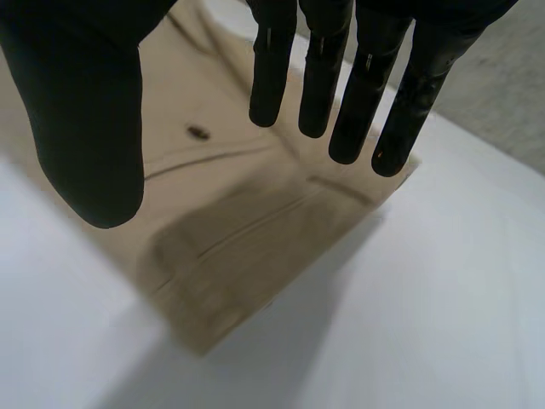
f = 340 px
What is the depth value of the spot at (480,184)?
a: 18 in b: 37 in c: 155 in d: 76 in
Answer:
a
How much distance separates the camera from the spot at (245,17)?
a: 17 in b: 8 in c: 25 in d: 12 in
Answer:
c
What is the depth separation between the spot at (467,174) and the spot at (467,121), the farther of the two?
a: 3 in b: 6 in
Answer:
b
